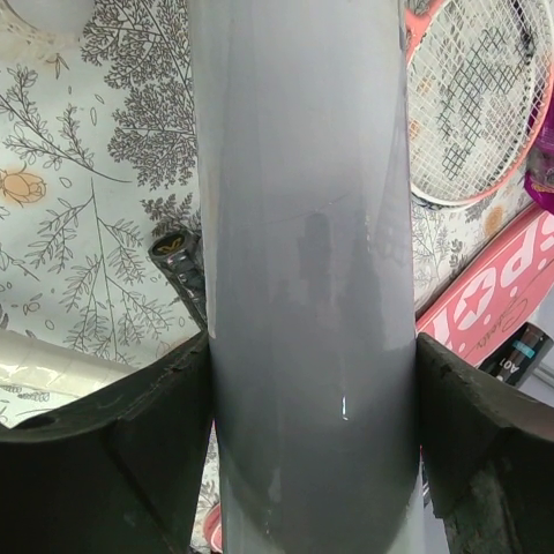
Prompt: To put the black racket handle @ (176, 253) at the image centre by turning the camera, should the camera turn left or right?
Response: left

Prompt: In the camera image, which side of the black racket handle @ (176, 253), right or left, is the one farther from the gripper?
Response: left

Prompt: Which vertical line of a 3x3 composition grid lies farther from the shuttlecock @ (20, 31): right or left?
Response: right

